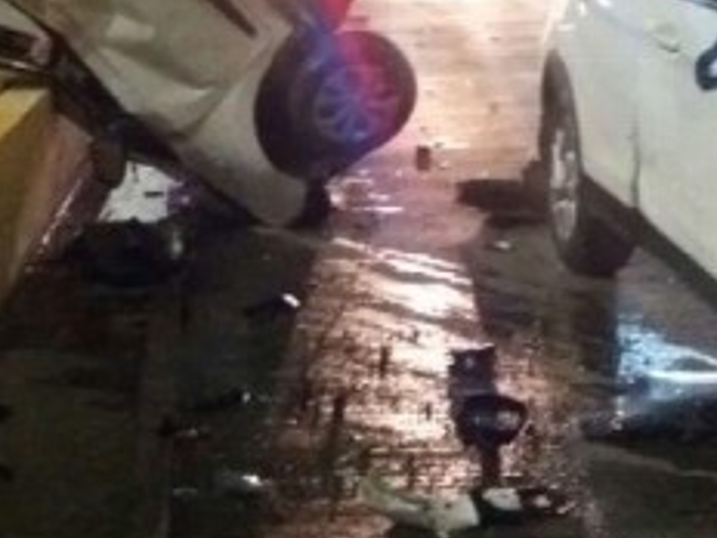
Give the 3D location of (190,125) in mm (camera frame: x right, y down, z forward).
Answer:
(-691, -592, 8755)

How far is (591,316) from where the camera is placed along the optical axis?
8075mm

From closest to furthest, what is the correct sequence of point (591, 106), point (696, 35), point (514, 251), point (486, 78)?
point (696, 35), point (591, 106), point (514, 251), point (486, 78)

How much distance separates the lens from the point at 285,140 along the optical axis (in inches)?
348

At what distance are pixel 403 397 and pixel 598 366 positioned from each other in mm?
775

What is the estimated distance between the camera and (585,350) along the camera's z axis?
24.9 feet

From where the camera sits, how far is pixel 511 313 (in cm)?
819

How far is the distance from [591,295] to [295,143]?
56.2 inches

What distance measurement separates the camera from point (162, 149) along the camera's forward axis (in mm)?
8916

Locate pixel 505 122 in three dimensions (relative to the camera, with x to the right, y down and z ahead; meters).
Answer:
(0.91, -0.91, 13.10)

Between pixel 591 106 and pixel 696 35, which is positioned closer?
pixel 696 35

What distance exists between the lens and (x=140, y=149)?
9000 mm

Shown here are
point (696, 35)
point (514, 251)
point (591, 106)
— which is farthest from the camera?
point (514, 251)

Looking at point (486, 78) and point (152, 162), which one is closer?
point (152, 162)

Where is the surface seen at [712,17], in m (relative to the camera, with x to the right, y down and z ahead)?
(1.07, -0.76, 6.34)

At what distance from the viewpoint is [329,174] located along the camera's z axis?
363 inches

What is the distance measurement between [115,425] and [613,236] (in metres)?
2.45

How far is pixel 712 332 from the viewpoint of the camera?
7830 millimetres

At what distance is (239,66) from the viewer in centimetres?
871

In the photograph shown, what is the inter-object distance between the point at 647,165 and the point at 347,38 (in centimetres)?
239

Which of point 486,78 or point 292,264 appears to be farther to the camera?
point 486,78

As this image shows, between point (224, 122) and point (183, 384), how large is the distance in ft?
5.99

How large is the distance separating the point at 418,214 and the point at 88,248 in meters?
2.10
